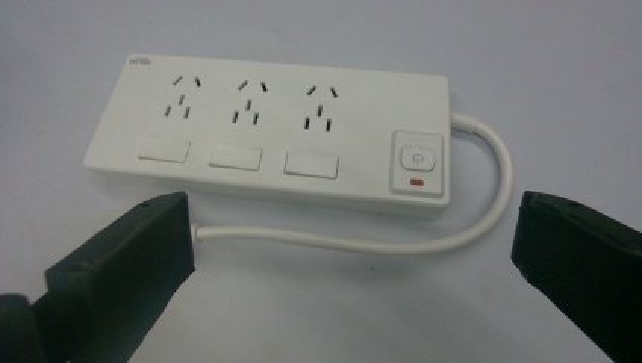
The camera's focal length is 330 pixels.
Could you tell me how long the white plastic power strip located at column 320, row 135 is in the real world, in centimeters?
20.8

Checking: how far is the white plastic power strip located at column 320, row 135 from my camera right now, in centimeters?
18.8

